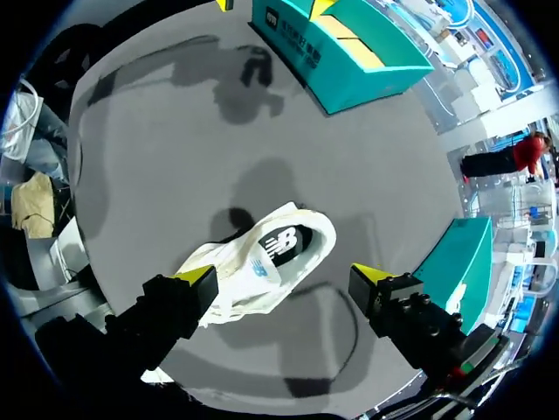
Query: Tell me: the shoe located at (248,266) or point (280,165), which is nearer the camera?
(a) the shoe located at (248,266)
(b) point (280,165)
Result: a
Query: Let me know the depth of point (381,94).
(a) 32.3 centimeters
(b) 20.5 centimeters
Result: a
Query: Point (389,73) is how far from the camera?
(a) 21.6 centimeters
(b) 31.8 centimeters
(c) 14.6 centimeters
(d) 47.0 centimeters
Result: a
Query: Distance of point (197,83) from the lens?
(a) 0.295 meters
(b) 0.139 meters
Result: a
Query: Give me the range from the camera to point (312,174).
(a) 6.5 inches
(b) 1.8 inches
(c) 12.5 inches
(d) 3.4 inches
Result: c
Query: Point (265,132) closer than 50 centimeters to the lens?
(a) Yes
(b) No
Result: a
